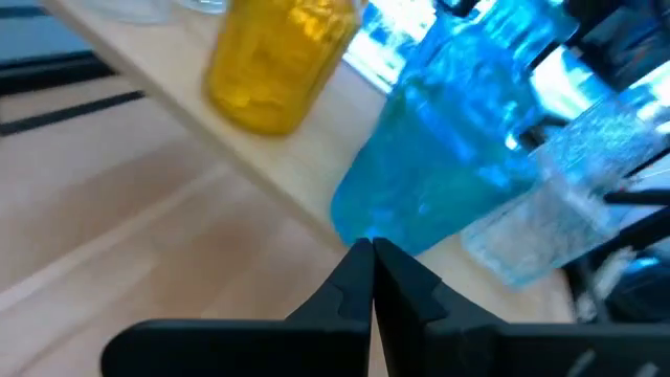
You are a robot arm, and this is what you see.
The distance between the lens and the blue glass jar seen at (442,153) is 13.7 cm.
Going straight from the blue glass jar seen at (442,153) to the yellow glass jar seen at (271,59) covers 8.8 cm.
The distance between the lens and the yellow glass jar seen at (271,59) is 15.7 cm.
